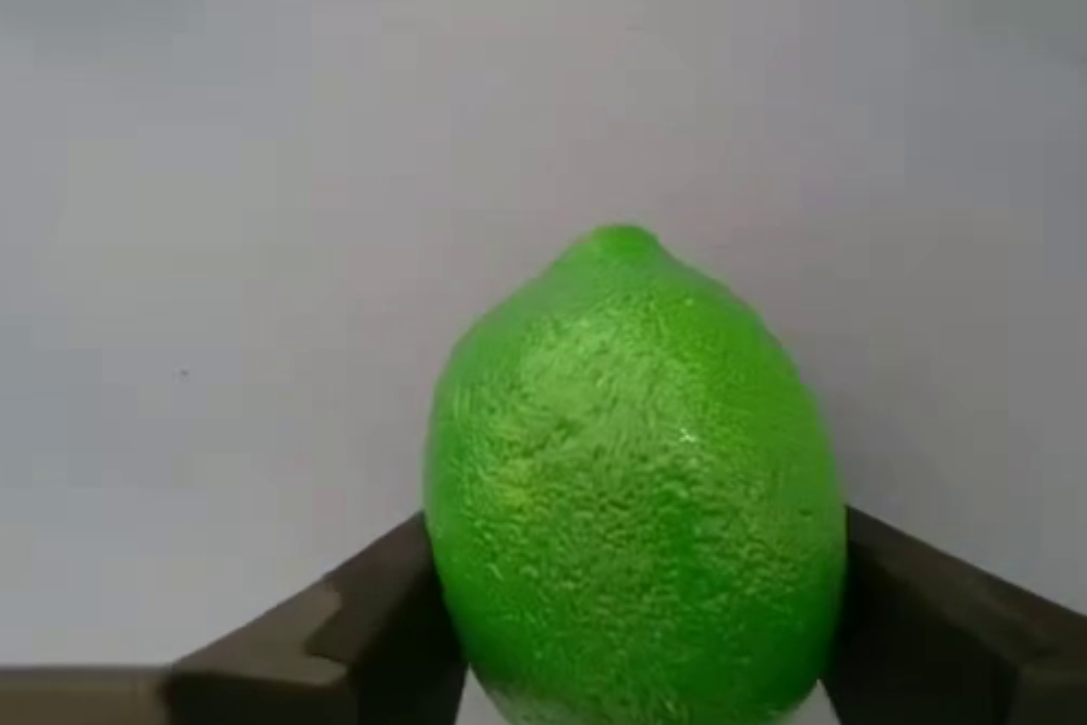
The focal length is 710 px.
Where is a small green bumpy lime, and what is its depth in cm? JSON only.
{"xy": [634, 512], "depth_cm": 7.3}
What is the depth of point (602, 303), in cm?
7.9
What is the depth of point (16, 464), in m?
0.14
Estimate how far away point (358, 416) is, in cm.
13.0
